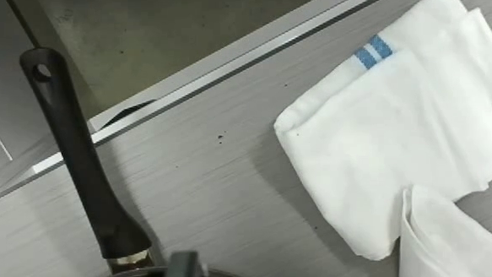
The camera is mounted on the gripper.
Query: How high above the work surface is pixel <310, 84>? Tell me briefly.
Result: Its height is 0.0cm.
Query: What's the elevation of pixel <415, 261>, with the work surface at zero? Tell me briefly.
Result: It's 3.0cm up.
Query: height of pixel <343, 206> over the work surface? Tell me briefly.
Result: It's 2.3cm up.
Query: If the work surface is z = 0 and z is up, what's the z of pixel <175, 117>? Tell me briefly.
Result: Its height is 0.0cm.
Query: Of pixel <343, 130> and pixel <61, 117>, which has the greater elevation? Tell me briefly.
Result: It's pixel <61, 117>.
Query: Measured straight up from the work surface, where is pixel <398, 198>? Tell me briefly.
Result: Its height is 1.9cm.
